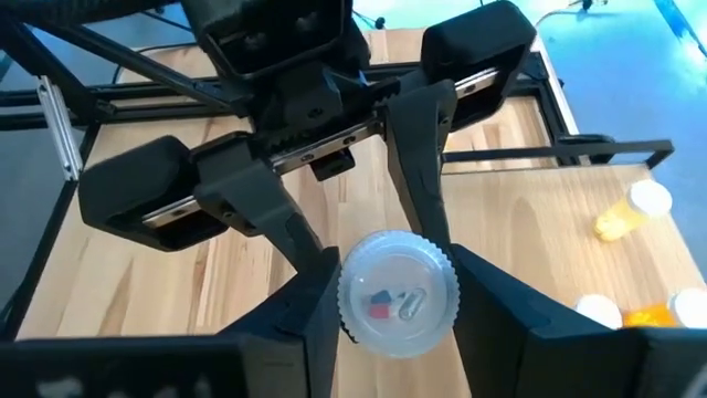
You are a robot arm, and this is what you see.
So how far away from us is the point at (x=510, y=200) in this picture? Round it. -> 33cm
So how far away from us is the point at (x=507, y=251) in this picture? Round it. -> 31cm
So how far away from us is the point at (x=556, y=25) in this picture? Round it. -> 192cm
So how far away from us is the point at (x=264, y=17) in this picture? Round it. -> 12cm
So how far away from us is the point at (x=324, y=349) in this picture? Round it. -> 8cm
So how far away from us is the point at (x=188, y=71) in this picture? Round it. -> 65cm
